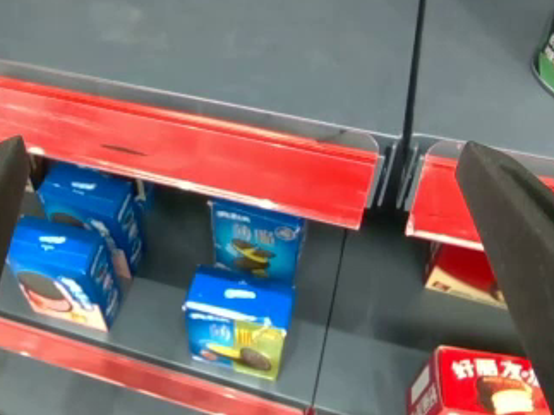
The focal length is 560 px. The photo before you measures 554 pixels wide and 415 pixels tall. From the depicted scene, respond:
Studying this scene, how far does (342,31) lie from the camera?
1.044ft

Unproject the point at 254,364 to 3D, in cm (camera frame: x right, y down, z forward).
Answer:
(-2.6, 16.8, 61.6)

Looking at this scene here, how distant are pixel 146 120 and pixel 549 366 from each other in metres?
0.22

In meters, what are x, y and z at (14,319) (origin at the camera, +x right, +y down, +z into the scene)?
(-0.320, 0.138, 0.657)

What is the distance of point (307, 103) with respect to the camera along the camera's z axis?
0.929 feet

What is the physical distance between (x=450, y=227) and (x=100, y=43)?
211mm

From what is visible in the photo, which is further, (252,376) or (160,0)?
(252,376)

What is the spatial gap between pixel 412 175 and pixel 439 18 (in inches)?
4.36

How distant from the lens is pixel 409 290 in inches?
28.03

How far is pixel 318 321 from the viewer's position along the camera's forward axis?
2.244 feet

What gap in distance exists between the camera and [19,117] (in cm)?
29.4

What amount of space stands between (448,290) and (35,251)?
0.48 meters

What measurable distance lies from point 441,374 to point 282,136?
0.35m

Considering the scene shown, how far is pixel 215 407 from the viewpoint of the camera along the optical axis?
0.66 metres

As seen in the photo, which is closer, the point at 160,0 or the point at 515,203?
the point at 515,203

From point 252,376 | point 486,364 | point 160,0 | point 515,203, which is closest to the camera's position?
point 515,203

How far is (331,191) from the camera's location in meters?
0.28

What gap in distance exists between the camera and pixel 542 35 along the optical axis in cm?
30.1

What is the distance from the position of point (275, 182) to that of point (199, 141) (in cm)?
4.3

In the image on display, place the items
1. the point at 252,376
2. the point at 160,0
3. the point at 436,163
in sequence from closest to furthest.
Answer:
the point at 436,163 → the point at 160,0 → the point at 252,376

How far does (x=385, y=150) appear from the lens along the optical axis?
27.3 cm

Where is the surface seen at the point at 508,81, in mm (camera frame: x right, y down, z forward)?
(116, -65, 297)

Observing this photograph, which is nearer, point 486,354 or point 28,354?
point 486,354
